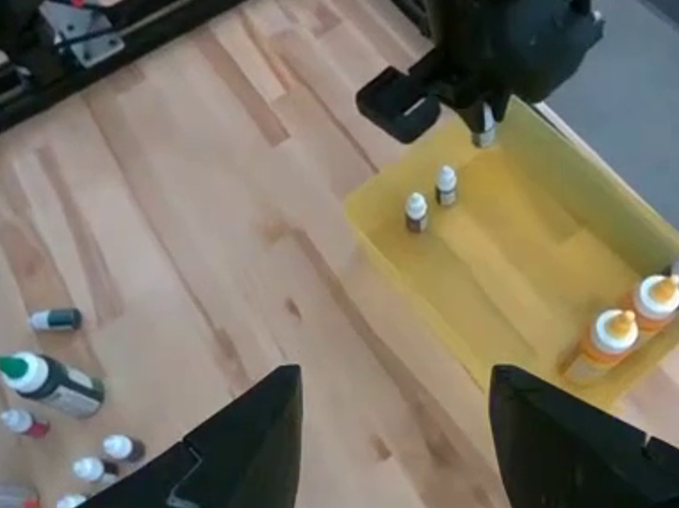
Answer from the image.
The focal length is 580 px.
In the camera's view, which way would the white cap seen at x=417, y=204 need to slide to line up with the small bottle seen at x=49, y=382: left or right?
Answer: Left
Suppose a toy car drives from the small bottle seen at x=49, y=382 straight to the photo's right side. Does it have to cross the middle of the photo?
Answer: Yes
